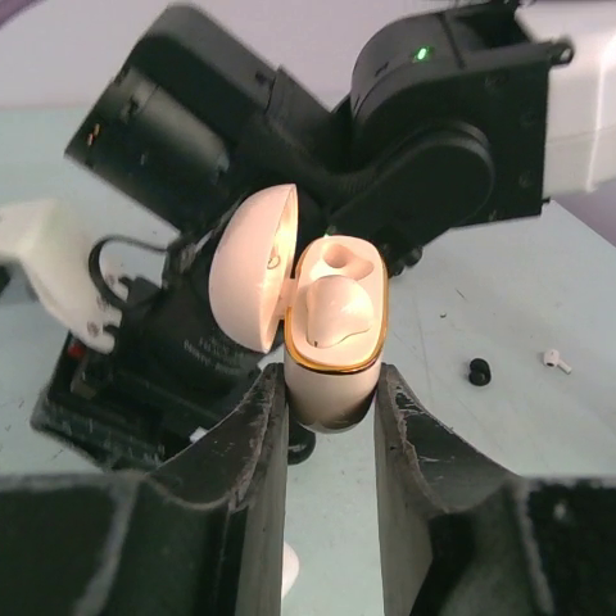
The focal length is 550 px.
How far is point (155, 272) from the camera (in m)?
0.494
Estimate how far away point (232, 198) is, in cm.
19.9
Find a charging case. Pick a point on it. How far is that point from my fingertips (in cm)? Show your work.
Where the fingertips would meet: at (337, 375), depth ≈ 14.9 cm
Charging case: at (321, 294), depth ≈ 11.6 cm
Ahead = object depth - fingertip depth = 11.6 - 14.9 = -3.3 cm
Right of the fingertips ≈ -0.3 cm
Down from the fingertips ≈ -2.1 cm
Straight-line distance = sqrt(ahead^2 + right^2 + down^2) = sqrt((-3.3)^2 + (-0.3)^2 + (-2.1)^2) = 3.9 cm
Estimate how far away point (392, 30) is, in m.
0.212
